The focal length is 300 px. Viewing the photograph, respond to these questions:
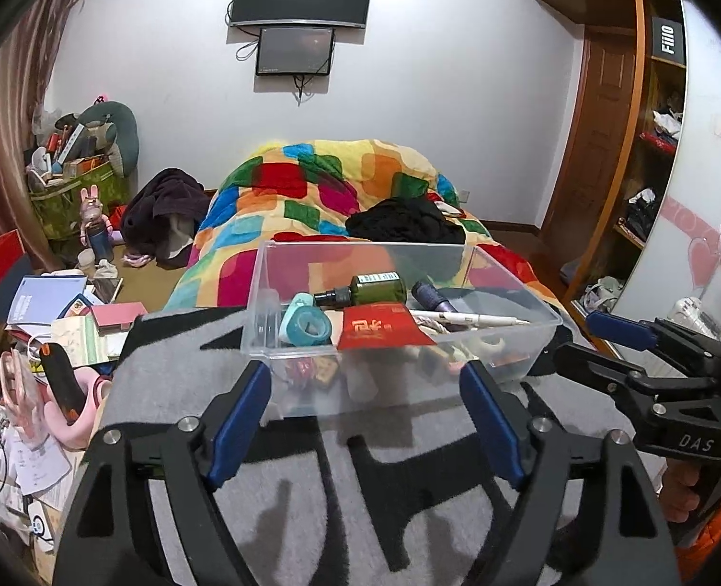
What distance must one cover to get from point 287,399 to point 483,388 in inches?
5.42

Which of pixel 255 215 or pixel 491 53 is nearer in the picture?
pixel 255 215

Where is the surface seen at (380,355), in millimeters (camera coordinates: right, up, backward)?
(12, -39, -180)

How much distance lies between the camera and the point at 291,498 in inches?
5.84

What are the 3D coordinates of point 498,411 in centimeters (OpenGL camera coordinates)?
(4.2, -3.7, -7.8)

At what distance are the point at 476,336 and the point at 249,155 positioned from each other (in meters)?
1.724

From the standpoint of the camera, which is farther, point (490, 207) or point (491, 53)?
point (490, 207)

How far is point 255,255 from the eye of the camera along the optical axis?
1.633 feet

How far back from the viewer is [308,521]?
5.36 inches

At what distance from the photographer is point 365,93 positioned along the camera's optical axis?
142.1 cm

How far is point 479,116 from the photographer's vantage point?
161.3 centimetres

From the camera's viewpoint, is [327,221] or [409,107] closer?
[327,221]

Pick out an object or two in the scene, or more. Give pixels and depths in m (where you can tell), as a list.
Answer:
- purple tube [433, 299]: 0.319 m
- black garment [405, 222]: 0.746 m
- white pen [467, 319]: 0.278 m
- red envelope [383, 333]
- clear plastic box [405, 390]
- patchwork quilt [328, 189]: 0.820 m

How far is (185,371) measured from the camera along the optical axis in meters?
0.213

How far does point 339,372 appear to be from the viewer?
0.181 meters

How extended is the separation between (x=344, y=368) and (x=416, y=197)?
0.859m

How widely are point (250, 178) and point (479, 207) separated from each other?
6.141ft

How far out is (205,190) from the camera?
1.544 m
